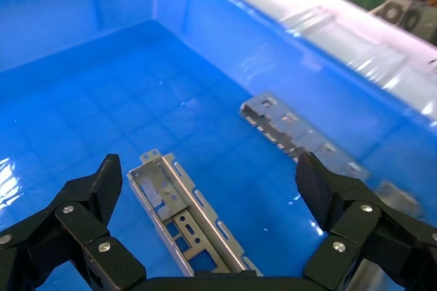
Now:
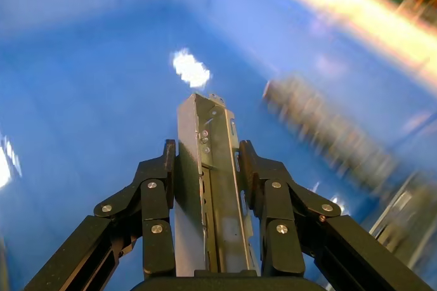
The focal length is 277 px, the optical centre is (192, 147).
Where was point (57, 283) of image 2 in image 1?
on the gripper
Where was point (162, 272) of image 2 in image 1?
on the gripper
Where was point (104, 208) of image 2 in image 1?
on the gripper
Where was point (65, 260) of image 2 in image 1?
on the gripper
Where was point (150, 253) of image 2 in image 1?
on the gripper
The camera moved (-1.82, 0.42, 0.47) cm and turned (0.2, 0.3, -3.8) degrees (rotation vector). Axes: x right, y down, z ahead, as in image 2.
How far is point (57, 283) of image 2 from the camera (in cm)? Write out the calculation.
Match in image 1: it moves with the camera, so can't triangulate
Estimated depth ~ 7.8 cm
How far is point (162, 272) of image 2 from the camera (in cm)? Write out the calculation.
Match in image 1: it moves with the camera, so can't triangulate
Estimated depth ~ 8.2 cm
